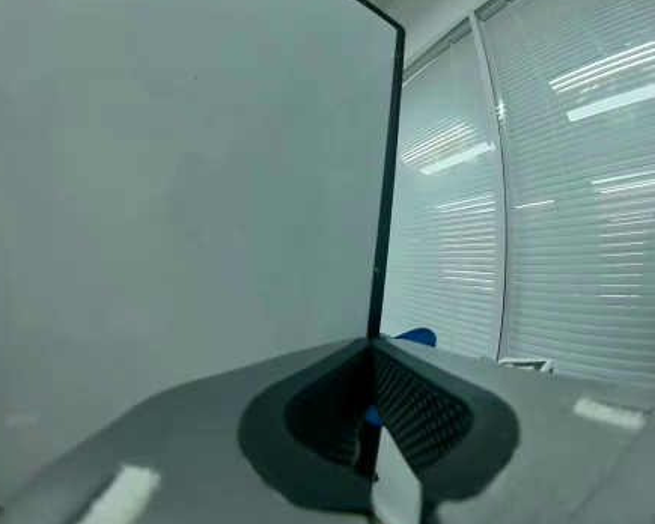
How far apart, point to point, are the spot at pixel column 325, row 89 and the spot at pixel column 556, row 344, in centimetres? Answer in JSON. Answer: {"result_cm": 75.3}
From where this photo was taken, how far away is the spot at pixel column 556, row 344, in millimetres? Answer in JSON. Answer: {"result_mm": 399}
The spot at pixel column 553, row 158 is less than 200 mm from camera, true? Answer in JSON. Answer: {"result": false}
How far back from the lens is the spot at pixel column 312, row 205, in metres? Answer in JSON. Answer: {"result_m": 0.270}
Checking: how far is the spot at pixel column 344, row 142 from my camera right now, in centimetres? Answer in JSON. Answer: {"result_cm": 27.3}
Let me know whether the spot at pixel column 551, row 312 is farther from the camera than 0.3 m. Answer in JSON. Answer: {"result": true}
